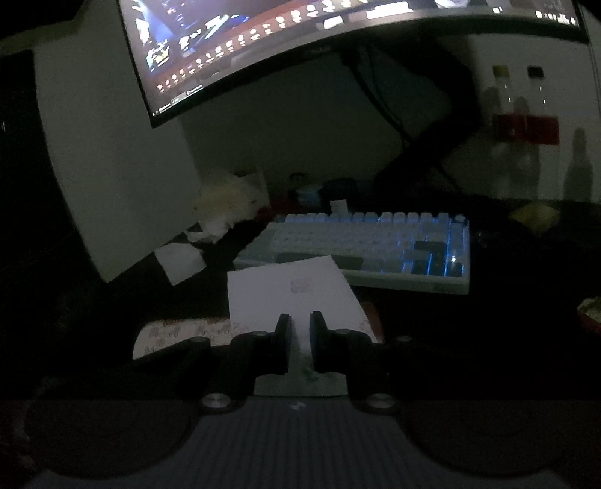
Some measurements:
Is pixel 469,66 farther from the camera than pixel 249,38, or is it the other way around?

Pixel 469,66.

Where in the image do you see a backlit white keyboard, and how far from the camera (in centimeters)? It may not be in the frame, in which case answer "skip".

375,248, 32.1 cm

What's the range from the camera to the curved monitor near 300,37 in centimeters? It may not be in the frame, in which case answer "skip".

22.6 cm.

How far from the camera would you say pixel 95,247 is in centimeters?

105.1 cm.

